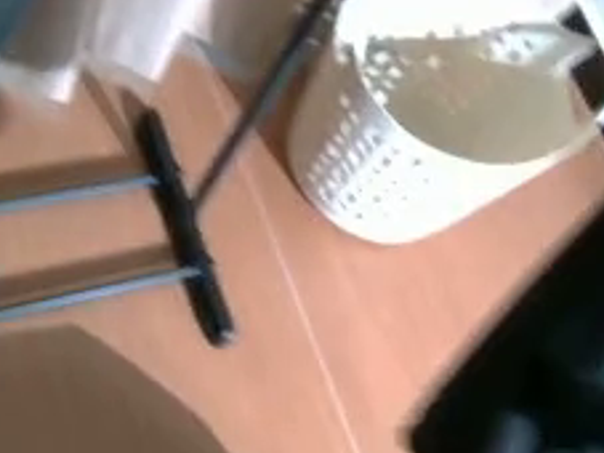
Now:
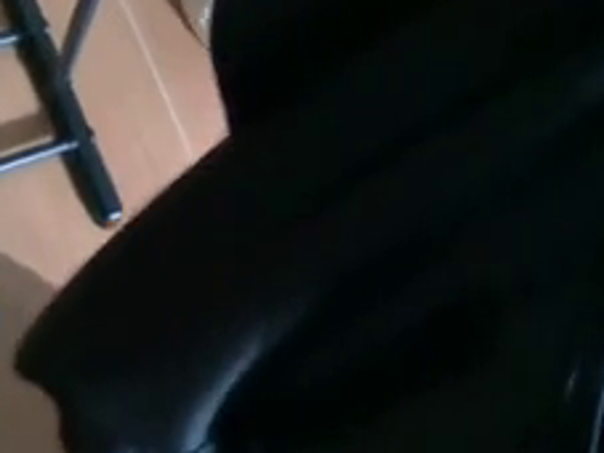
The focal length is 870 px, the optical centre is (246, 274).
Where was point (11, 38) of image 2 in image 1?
[149, 180]
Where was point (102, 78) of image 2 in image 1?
[221, 220]
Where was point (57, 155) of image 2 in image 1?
[179, 280]
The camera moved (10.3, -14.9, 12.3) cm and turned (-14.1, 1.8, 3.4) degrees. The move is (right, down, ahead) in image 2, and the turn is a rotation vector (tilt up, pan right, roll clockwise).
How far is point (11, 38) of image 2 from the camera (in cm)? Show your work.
Same point in image 1: (149, 180)
Lens distortion: small
Corrected for the turn = (149, 180) rotated by (14.1, -1.8, -3.4) degrees = (102, -41)
Shift in x = 102 - 11 = 91 px
Pixels from centre = 102 - 246 = -144 px
Depth = (focal length * move right - pixels from centre * move ahead) / shift = (870 * 10.3 - (-144) * 12.3) / 91 = (8961 - (-1771.2)) / 91 = 10732.2 / 91 = 117.9 cm
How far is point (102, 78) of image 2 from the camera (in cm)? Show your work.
Same point in image 1: (221, 220)
Lens distortion: small
Corrected for the turn = (221, 220) rotated by (14.1, -1.8, -3.4) degrees = (182, 0)
Shift in x = 182 - 102 = 80 px
Pixels from centre = 182 - 246 = -64 px
Depth = (focal length * move right - pixels from centre * move ahead) / shift = (870 * 10.3 - (-64) * 12.3) / 80 = (8961 - (-787.2)) / 80 = 9748.2 / 80 = 121.9 cm
